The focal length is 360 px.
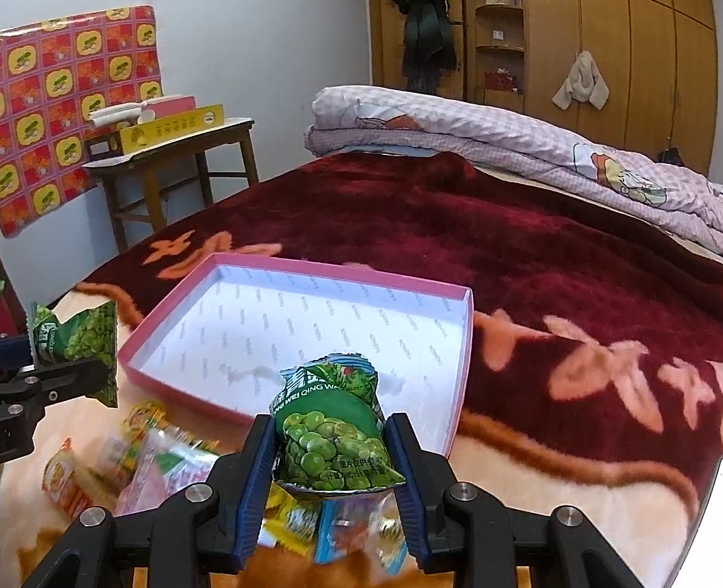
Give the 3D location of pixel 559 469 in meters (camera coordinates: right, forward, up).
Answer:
(0.142, 0.206, -0.118)

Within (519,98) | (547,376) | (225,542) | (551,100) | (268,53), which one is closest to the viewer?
(225,542)

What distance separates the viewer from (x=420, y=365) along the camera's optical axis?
0.941 feet

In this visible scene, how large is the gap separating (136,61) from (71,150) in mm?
488

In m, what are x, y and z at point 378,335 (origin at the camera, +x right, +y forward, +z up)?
(0.015, 0.316, -0.036)

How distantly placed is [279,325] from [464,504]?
0.282 m

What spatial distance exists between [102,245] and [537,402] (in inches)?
61.50

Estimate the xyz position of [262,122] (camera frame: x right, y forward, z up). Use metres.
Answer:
(-0.588, 2.007, 1.072)

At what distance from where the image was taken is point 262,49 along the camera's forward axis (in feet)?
5.891

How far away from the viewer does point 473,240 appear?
0.506m

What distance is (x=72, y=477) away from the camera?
17.0 centimetres

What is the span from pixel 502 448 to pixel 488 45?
3204mm

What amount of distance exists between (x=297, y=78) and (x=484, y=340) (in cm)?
247.6

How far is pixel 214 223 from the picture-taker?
55.0cm

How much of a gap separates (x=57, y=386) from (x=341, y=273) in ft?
0.890

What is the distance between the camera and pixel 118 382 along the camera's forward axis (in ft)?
0.909

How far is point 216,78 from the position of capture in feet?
5.129

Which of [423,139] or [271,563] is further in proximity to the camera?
[423,139]

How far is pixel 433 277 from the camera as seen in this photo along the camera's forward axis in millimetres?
404

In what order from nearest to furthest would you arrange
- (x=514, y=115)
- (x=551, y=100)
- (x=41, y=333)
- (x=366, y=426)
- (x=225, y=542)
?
(x=225, y=542) → (x=366, y=426) → (x=41, y=333) → (x=514, y=115) → (x=551, y=100)

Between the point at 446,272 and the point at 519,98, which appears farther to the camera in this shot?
the point at 519,98

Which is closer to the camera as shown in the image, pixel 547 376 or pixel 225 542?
pixel 225 542

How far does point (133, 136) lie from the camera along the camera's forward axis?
3.181 feet
